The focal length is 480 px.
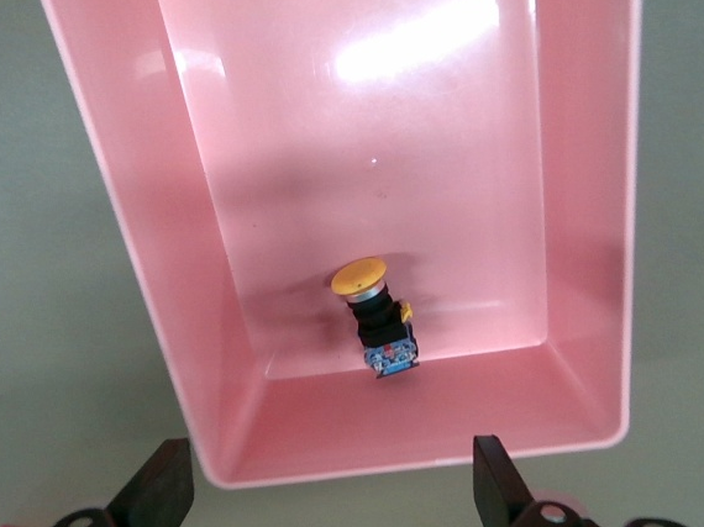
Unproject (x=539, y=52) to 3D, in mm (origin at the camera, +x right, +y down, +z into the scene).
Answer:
(109, -123, 275)

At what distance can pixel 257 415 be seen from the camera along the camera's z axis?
1.099 ft

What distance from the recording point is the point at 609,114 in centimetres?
20.5

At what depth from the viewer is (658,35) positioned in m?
0.274

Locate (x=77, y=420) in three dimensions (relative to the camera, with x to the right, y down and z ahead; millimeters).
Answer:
(-225, 129, 393)

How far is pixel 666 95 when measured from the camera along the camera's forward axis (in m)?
0.285

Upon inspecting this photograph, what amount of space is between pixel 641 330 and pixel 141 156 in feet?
1.150

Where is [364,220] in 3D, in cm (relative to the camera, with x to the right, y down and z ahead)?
(0.9, -2.9, 32.3)

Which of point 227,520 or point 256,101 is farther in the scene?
point 227,520

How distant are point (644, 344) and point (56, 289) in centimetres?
43.4

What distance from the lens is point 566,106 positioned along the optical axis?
9.71 inches

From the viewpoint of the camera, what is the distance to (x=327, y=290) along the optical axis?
1.127 feet

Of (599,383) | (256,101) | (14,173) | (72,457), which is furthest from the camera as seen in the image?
(72,457)

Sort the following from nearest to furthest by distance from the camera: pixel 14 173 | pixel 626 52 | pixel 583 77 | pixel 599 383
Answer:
pixel 626 52 → pixel 583 77 → pixel 599 383 → pixel 14 173

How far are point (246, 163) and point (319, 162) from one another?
1.89 inches

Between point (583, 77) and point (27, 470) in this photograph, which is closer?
point (583, 77)

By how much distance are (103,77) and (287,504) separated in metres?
0.355

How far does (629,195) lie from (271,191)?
0.693ft

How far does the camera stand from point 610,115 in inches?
8.05

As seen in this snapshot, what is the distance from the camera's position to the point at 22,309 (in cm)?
36.0

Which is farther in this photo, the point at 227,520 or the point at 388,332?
the point at 227,520

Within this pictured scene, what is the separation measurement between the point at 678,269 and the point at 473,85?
0.192 m

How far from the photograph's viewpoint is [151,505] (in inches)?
4.75
